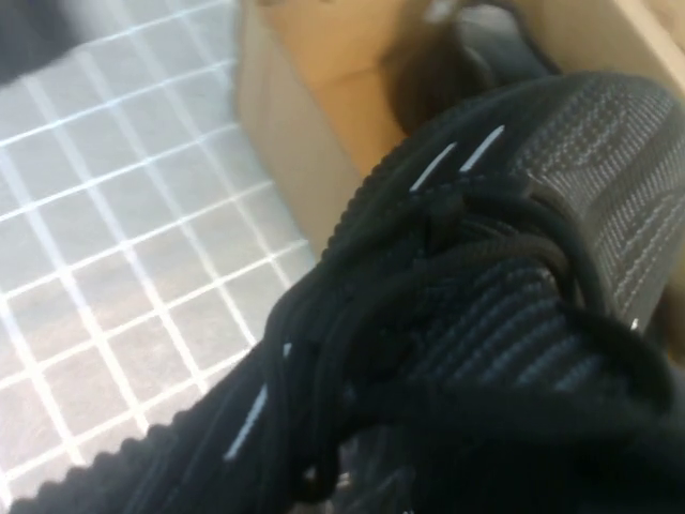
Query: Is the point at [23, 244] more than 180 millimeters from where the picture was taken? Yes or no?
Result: yes
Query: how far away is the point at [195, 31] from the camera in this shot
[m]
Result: Maybe 0.478 meters.
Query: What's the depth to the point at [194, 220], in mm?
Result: Somewhere near 424 millimeters.
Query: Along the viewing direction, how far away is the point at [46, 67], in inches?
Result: It's about 17.3 inches away.
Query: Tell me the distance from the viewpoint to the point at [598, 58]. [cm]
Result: 41.3 centimeters from the camera.
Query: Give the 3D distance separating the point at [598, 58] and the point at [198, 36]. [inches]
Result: They're about 10.9 inches apart.
